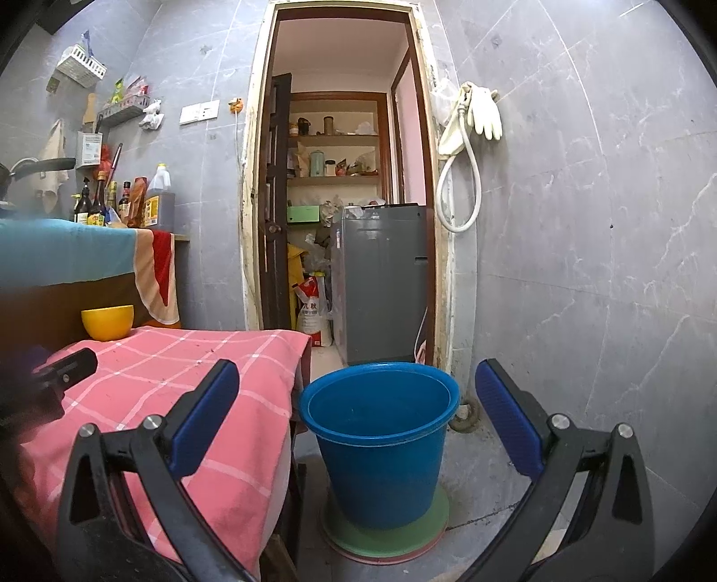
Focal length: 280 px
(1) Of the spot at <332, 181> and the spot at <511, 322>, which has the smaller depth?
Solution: The spot at <511, 322>.
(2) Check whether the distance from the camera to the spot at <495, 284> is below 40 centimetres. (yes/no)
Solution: No.
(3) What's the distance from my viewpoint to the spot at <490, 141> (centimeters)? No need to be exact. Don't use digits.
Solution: Seventy-six centimetres.
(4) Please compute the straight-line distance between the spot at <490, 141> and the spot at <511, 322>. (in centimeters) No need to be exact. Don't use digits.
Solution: Sixty-one centimetres.
